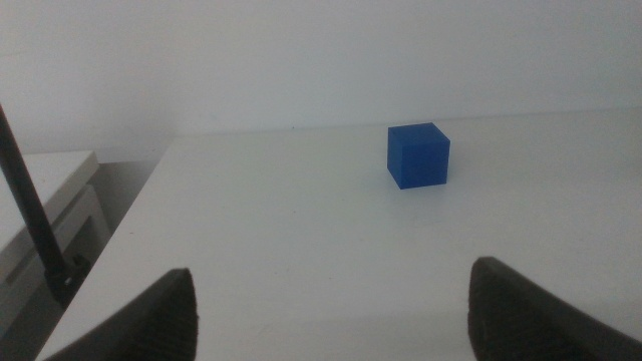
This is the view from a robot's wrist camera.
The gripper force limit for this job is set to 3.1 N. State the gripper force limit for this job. 3.1 N
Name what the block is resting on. A white tabletop
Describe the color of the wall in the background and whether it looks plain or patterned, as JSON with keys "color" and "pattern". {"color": "white", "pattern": "plain"}
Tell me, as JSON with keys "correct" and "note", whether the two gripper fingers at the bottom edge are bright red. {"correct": false, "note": "The gripper fingers are dark, not bright red."}
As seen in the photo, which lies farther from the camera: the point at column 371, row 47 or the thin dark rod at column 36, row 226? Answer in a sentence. As for the point at column 371, row 47 and the thin dark rod at column 36, row 226, the farther away is the point at column 371, row 47.
